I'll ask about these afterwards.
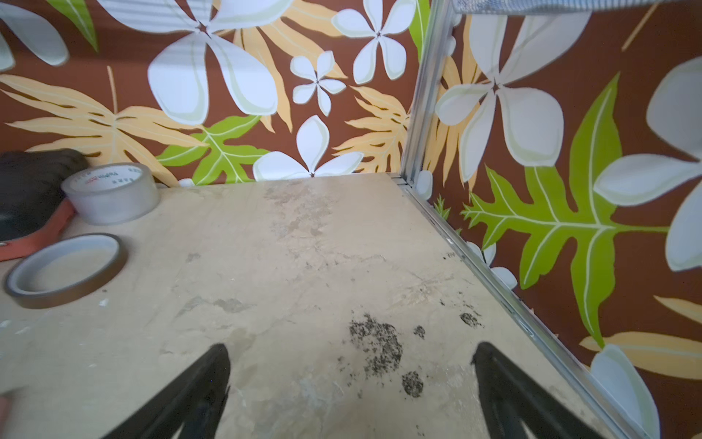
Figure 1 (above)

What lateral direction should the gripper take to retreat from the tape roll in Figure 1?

right

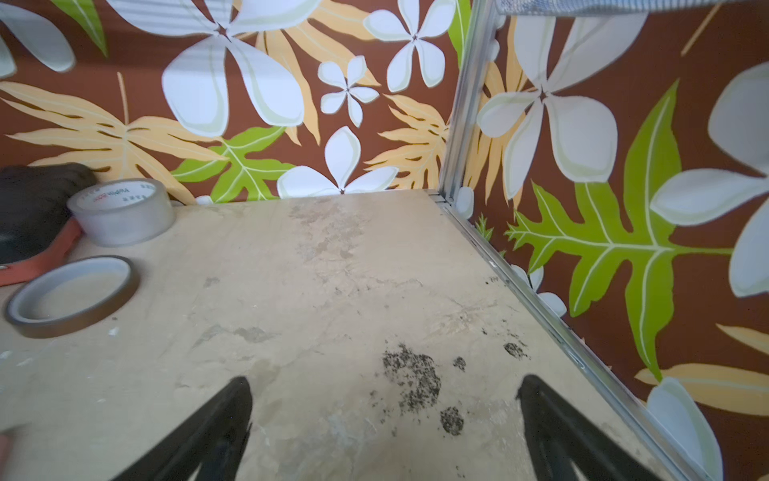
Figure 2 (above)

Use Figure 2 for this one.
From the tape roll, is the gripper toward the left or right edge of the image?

right

